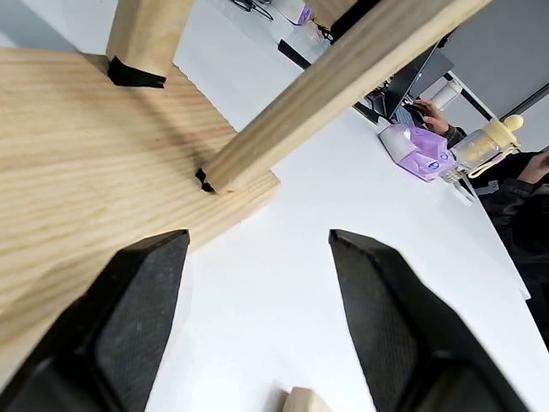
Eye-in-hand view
(1) Estimate the camera's range to the surface at x=364, y=50.
Solution: 10.3 cm
(2) camera to the surface at x=204, y=200 distance pls
Solution: 15.6 cm
(3) What distance is the surface at x=322, y=89 from the camera at?
Solution: 11.4 cm
(4) Need depth of the surface at x=151, y=358 from the camera.
Solution: 7.2 cm
(5) what is distance of the surface at x=111, y=92 to the camera
Solution: 15.5 cm
(6) depth of the surface at x=184, y=246
Solution: 9.6 cm
(7) What's the depth of the surface at x=31, y=293 in this frame?
Solution: 8.9 cm
